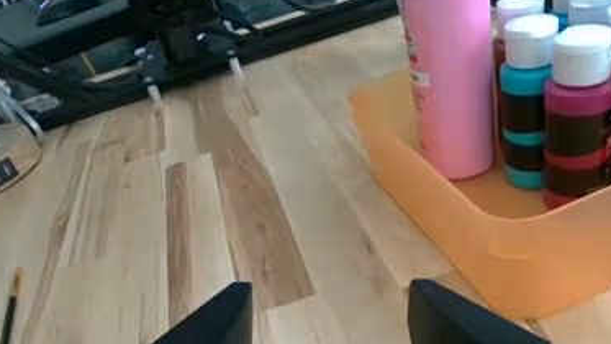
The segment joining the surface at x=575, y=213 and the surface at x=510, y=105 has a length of twelve centimetres.
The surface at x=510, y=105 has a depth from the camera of thirty-one centimetres.
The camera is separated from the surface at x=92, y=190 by forty-nine centimetres.
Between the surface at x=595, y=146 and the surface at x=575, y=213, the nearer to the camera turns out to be the surface at x=575, y=213.
